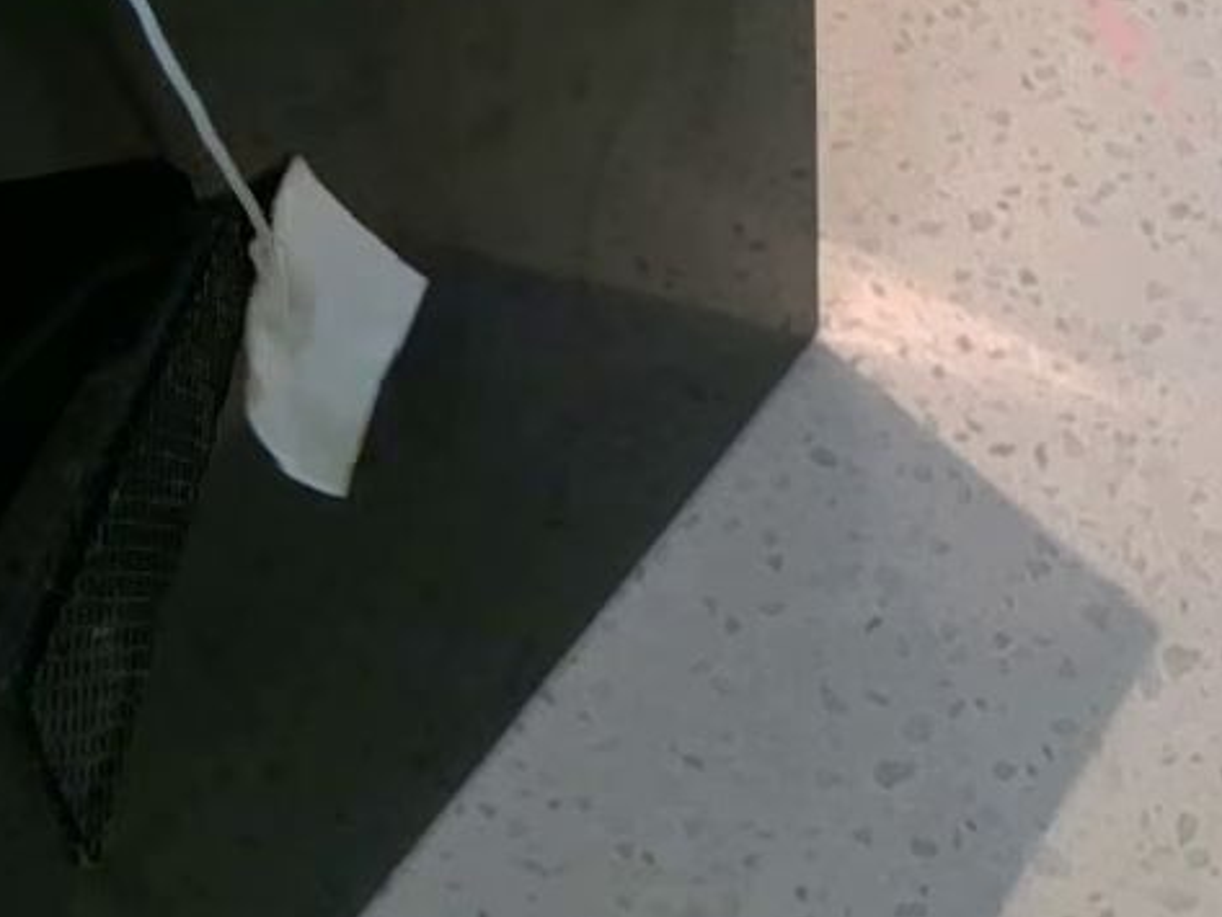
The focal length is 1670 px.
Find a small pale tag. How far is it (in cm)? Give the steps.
Location: (331, 300)
Edges: (269, 452), (357, 223)
Apparent size = √((357 - 269)² + (452 - 223)²) = 245 px
True size ≈ 2.1 cm
Distance from the camera = focal length × true size / apparent size = 1670 × 2.1 / 245 = 14.3 cm
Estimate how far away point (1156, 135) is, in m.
0.266
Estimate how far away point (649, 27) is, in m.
0.171
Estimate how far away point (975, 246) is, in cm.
25.5
